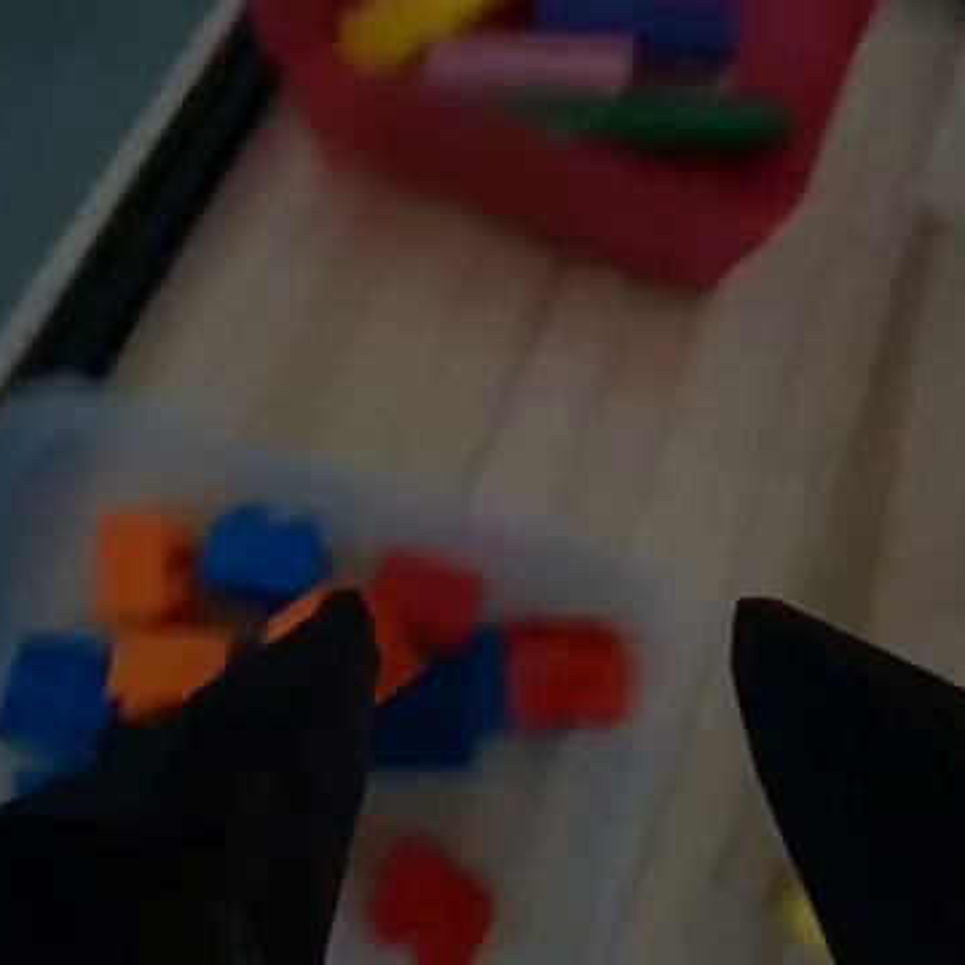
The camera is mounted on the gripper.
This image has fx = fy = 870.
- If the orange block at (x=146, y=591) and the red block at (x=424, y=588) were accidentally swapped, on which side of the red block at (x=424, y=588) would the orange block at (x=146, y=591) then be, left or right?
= right
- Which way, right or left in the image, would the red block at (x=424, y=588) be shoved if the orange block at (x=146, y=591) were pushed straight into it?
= right
